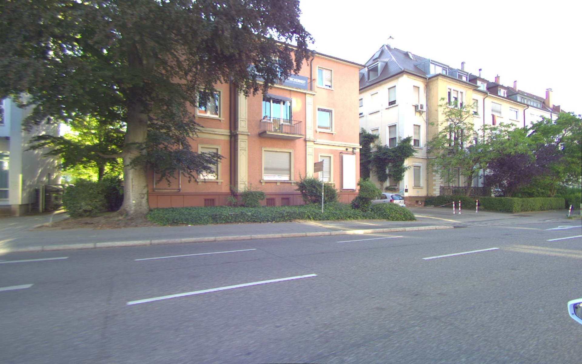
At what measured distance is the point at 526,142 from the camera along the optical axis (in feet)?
86.5

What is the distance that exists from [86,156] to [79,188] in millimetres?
2287

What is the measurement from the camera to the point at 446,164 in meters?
23.3

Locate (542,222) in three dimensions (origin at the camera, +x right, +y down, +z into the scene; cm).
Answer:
(1225, 181, 1469)

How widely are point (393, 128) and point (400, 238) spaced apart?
21.0m

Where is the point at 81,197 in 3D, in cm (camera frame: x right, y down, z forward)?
(-898, 55, 1269)

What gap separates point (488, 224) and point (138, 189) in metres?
15.7

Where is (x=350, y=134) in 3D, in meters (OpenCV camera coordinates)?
(4.61, -3.82, 24.03)

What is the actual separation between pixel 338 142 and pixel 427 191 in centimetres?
1144

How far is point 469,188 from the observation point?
2839 cm

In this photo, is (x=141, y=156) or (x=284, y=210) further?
(x=284, y=210)

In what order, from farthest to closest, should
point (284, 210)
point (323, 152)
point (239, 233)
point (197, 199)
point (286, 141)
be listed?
point (323, 152) → point (286, 141) → point (197, 199) → point (284, 210) → point (239, 233)

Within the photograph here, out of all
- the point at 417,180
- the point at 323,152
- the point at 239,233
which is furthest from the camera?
the point at 417,180

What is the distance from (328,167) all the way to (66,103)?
1681 centimetres

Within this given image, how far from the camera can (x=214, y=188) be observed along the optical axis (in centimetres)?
1827

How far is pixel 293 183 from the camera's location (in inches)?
809

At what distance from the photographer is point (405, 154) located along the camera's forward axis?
2699 cm

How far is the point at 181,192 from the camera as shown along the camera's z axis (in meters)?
17.3

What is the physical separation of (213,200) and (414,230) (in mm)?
11762

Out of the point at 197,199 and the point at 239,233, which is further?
the point at 197,199

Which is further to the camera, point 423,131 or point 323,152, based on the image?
point 423,131

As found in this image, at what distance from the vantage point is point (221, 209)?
1389 centimetres

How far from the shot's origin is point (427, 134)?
28.7 metres
